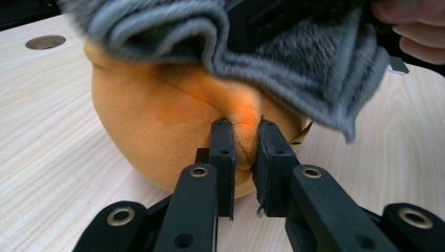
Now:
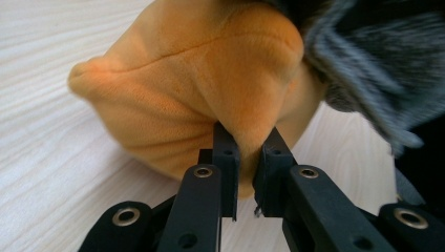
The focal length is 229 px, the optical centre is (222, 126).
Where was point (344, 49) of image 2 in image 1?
moved
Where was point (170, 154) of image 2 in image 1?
hidden
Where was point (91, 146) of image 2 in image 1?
[129, 179]
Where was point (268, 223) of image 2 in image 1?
hidden
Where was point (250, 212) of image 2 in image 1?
hidden
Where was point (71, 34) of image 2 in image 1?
hidden
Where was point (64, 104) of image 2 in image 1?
[101, 148]
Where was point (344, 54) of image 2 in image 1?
moved
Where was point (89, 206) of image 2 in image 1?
hidden
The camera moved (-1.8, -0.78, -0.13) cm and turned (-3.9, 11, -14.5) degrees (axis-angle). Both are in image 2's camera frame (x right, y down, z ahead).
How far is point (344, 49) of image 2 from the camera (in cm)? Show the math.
Same point in image 1: it moved, so can't triangulate
Estimated depth ≈ 9.3 cm
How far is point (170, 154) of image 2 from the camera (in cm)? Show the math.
Same point in image 1: hidden, so can't triangulate
Estimated depth ≈ 11.0 cm
